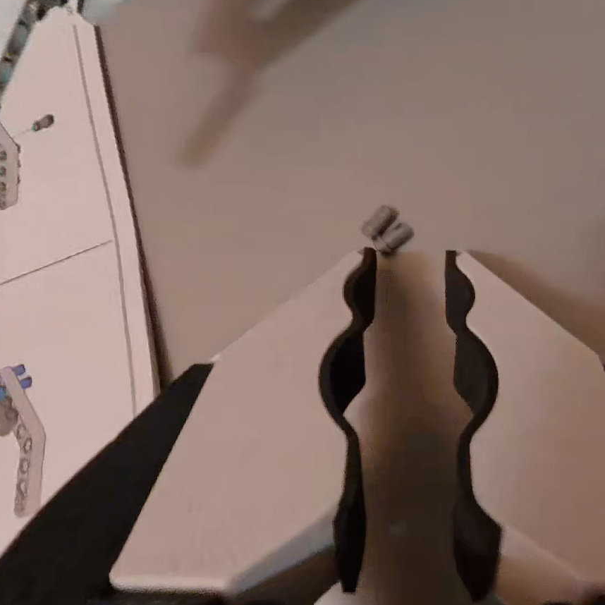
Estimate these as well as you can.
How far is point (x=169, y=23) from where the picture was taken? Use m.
0.205 m
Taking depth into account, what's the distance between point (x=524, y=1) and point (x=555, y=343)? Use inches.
4.7 in
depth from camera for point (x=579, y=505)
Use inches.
2.6 in
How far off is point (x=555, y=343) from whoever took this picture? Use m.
0.094 m
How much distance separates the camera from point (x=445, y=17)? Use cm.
16.8 cm
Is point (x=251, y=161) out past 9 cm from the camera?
Yep
